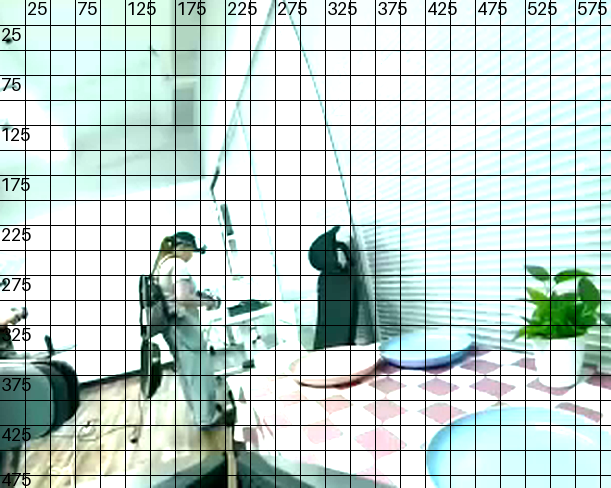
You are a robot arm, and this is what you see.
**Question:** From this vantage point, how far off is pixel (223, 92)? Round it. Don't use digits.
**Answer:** eight feet

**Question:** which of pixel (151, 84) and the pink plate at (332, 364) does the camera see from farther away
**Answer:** pixel (151, 84)

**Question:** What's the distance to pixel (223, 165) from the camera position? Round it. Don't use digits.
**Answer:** ten feet

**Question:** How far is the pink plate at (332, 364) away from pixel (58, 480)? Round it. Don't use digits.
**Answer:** seven feet

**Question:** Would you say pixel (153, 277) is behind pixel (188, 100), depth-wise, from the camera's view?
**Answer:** nope

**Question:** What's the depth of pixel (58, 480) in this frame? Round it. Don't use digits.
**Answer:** four feet

